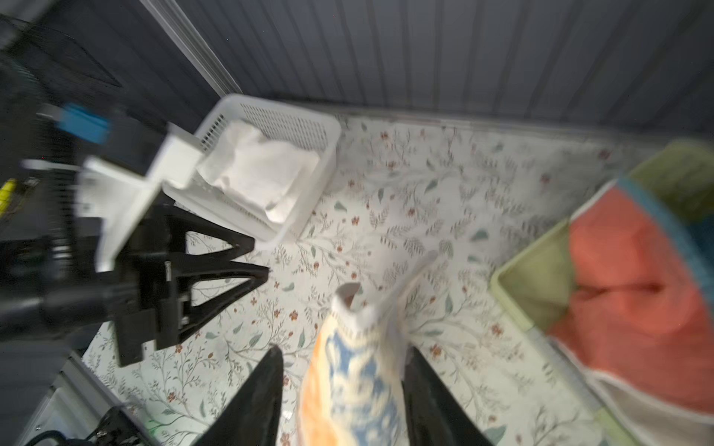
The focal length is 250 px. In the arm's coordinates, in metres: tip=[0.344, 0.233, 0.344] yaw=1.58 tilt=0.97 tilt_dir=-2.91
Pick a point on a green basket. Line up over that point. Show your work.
Green basket: pixel (534, 282)
Spot straight below the gripper: (408, 354)
Error right in the picture ≈ 0.191 m
Error up in the picture ≈ 0.085 m
Picture right, in the arm's axes = (cos(yaw), sin(yaw)) = (cos(1.58), sin(1.58)) = (-0.009, 1.000)
Picture up, in the arm's axes = (-sin(yaw), cos(yaw)) = (-1.000, -0.009)
Move = error right × picture right + error up × picture up = 0.191 × (-0.009, 1.000) + 0.085 × (-1.000, -0.009) = (-0.087, 0.190) m
New position = tip + move = (0.344, 0.233) + (-0.087, 0.190) = (0.257, 0.423) m
Distance to move = √((-0.087)² + 0.190²) = 0.209 m
Lined up already (within 0.02 m)? 0.209 ≥ 0.02, so no
